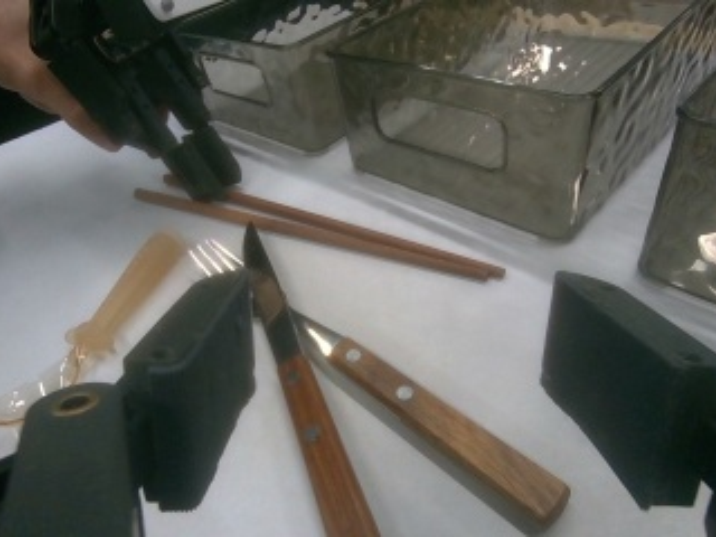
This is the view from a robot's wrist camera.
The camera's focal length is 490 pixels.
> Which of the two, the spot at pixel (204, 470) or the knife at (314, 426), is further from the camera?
knife at (314, 426)
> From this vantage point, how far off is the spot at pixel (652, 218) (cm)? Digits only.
19.7
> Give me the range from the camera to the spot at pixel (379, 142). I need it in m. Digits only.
0.285
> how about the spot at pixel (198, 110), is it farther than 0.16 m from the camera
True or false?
True
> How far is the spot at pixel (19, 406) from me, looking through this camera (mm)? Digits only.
216
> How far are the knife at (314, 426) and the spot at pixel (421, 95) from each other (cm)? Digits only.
16.3
